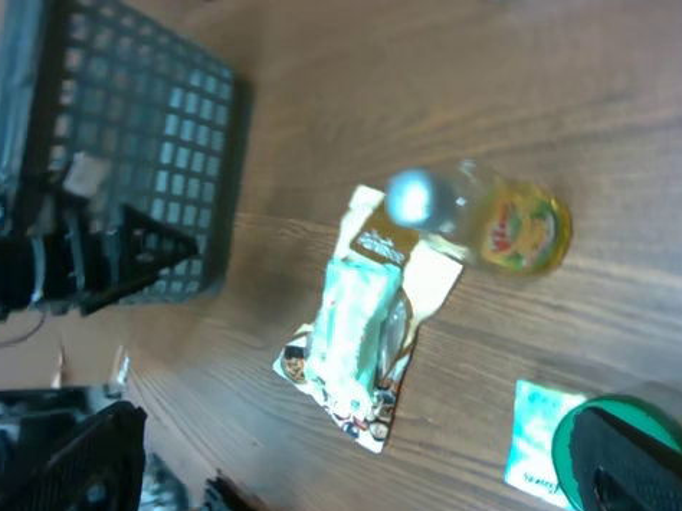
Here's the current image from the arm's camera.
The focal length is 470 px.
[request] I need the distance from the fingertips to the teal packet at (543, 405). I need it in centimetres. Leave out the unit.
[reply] 25.6
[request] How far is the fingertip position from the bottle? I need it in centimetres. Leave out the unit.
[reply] 19.3
